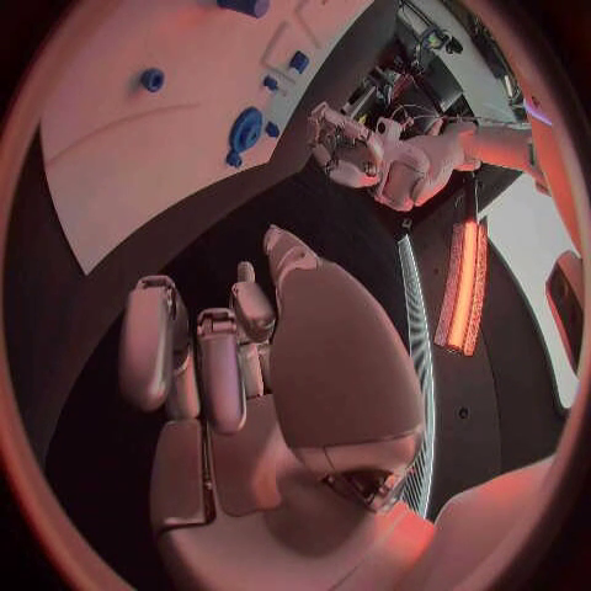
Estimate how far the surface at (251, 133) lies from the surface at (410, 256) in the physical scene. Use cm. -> 252.0cm
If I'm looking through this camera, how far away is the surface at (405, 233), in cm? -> 233.2cm
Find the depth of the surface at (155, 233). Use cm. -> 18.5cm
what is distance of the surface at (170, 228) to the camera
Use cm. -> 21.4cm
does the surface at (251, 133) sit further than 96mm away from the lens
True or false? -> True
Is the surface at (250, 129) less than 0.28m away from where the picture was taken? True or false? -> True
